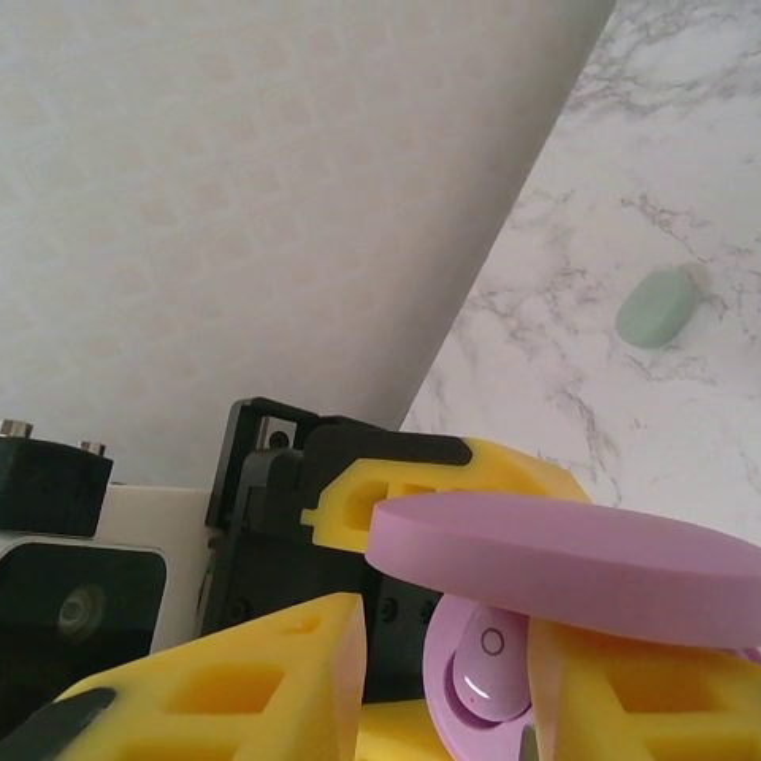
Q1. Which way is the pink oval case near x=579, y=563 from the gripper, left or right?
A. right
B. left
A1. A.

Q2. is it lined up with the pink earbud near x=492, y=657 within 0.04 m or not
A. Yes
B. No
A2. A.

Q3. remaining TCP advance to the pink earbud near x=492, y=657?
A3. 0.6 cm.

